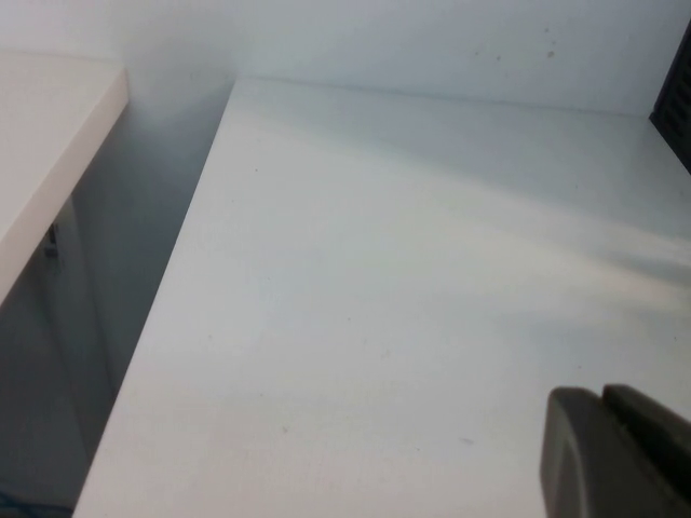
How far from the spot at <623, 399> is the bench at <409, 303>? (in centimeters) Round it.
26

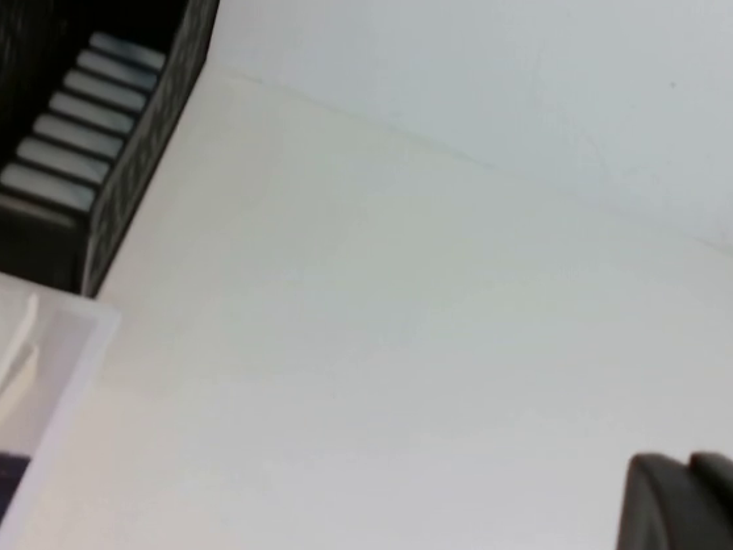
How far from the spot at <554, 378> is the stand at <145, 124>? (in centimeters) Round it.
29

